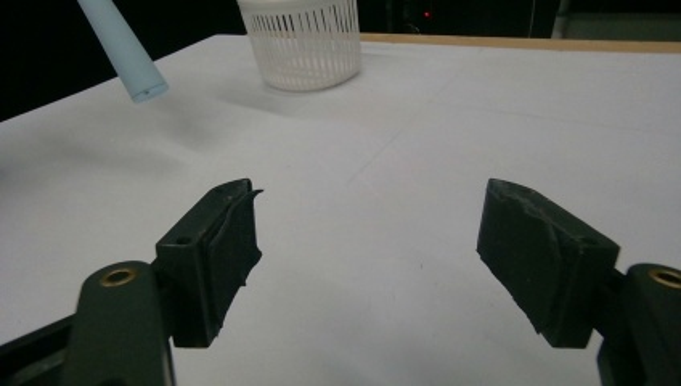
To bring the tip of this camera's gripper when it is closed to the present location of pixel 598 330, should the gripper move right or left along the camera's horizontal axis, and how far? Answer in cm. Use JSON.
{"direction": "right", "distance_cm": 4.3}

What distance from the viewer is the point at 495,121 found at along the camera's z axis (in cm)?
27.6

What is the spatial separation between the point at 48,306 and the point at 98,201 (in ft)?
0.328

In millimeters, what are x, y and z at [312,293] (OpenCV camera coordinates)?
(-14, 51, 178)

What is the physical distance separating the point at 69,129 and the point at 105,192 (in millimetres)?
187

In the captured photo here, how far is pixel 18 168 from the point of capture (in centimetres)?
34.6

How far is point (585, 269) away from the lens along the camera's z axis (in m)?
0.068

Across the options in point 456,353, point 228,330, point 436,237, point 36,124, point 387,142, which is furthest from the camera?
point 36,124

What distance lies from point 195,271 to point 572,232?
0.250ft

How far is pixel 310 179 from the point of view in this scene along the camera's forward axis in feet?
0.835

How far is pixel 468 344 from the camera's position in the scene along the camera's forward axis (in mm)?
147

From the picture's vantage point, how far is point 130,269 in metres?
0.067

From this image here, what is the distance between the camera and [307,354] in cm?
15.4

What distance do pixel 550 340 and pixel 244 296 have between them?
146mm

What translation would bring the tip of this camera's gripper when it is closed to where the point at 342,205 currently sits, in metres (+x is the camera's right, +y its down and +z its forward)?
(-0.007, 0.001, 0.115)

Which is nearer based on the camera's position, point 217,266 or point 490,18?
point 217,266

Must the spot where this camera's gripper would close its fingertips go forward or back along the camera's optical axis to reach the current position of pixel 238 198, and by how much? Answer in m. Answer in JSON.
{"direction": "back", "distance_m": 0.025}

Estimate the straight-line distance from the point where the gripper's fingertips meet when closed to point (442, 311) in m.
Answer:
0.078

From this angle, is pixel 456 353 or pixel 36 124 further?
pixel 36 124

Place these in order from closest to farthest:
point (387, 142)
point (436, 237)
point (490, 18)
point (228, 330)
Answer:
point (228, 330) → point (436, 237) → point (387, 142) → point (490, 18)

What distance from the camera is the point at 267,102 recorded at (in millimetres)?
379

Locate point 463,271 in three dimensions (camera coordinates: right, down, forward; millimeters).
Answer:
(62, 39, 175)

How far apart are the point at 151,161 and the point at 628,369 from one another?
341 mm

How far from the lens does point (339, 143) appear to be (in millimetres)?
287

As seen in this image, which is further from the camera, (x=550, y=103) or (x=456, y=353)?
(x=550, y=103)

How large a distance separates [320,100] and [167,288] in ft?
1.026

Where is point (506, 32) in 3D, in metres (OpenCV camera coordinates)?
(0.721, -0.689, 1.498)
